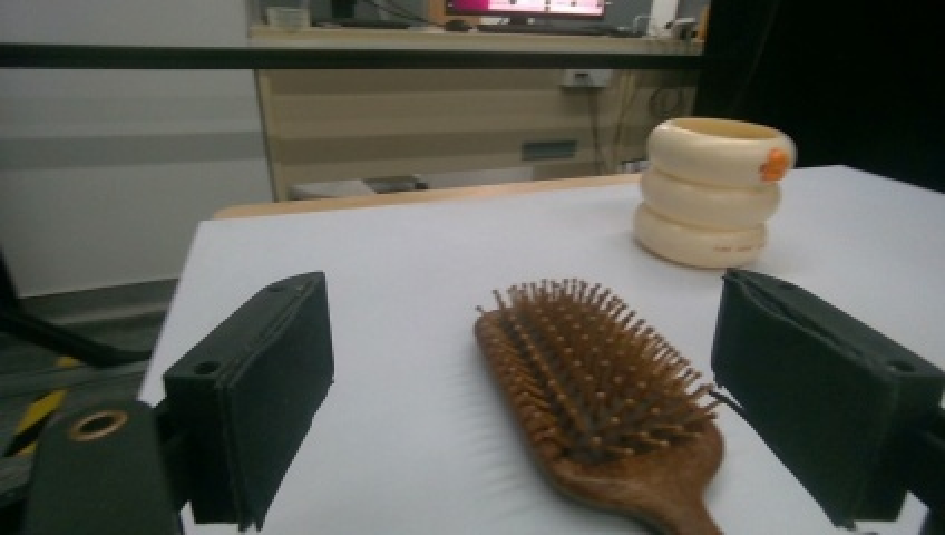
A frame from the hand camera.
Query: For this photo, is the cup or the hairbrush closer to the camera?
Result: hairbrush
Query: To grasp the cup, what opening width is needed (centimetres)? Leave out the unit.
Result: 9.7
